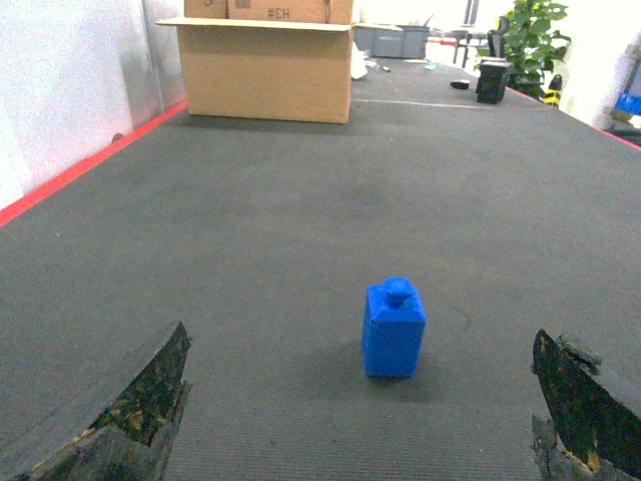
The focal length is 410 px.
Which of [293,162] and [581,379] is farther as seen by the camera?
[293,162]

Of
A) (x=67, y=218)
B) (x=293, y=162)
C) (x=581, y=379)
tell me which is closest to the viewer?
(x=581, y=379)

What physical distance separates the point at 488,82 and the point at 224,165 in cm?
115.0

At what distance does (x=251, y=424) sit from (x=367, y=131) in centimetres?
92.1

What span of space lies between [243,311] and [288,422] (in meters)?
0.15

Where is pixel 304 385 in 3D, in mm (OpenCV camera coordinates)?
(-22, 120, 358)

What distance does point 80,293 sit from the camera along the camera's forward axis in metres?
0.46

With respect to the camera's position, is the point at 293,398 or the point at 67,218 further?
the point at 67,218

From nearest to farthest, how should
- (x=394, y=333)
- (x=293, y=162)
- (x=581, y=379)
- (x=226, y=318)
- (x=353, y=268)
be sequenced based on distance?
(x=581, y=379)
(x=394, y=333)
(x=226, y=318)
(x=353, y=268)
(x=293, y=162)

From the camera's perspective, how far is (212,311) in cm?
43.9

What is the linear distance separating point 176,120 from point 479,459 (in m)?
1.10

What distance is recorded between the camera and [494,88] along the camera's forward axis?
151.1 centimetres

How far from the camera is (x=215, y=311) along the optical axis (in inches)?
17.31

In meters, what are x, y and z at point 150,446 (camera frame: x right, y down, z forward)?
(-0.035, 0.039, 0.079)

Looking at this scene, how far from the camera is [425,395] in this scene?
0.35m

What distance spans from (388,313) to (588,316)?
273 millimetres

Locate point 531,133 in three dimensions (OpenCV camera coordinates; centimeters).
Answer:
(58.5, -33.8, 117.0)

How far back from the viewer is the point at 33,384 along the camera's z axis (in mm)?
347

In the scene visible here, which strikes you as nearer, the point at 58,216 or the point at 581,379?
the point at 581,379

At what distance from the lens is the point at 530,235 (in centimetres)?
61.9

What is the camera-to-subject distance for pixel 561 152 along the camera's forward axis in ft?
3.32

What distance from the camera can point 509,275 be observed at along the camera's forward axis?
1.705ft

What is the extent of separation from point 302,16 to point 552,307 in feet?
3.10
